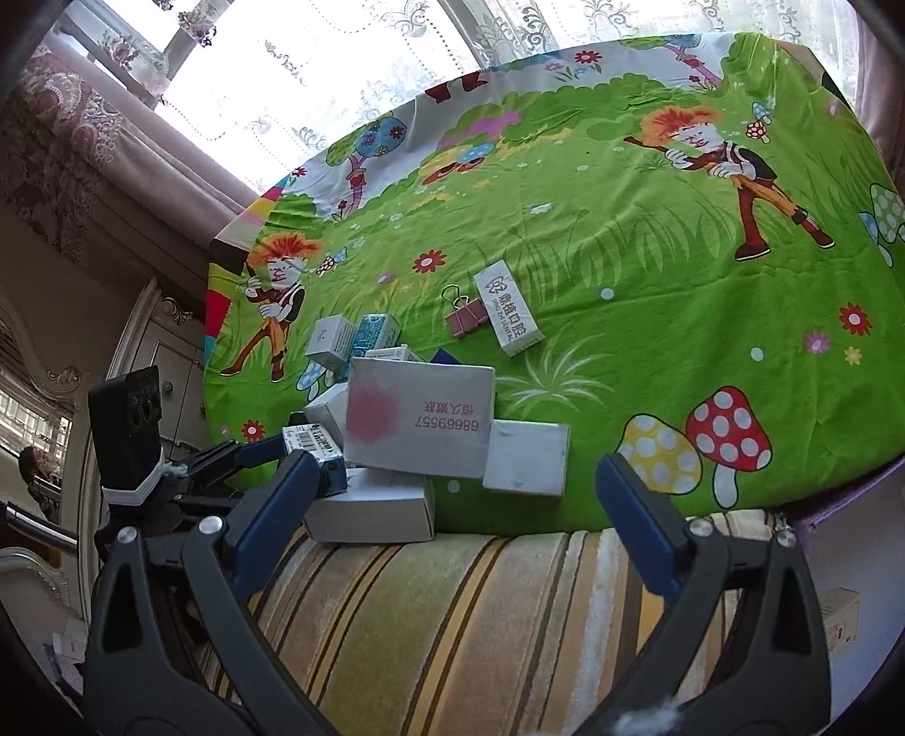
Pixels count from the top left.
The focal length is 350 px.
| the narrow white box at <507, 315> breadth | 2.9cm |
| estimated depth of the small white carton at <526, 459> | 18.0cm |
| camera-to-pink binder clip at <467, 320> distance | 28.4cm |
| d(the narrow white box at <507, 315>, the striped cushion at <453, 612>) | 19.9cm |
